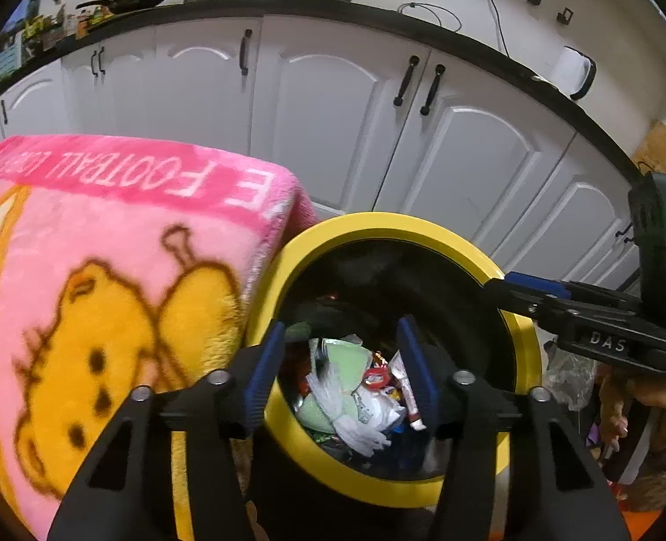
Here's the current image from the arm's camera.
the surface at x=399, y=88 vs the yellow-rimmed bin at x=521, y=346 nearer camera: the yellow-rimmed bin at x=521, y=346
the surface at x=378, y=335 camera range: 404 millimeters
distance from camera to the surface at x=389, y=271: 315 millimeters
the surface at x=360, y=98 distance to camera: 525 millimeters
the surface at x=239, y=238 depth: 167 millimeters
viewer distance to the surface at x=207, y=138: 712 millimeters
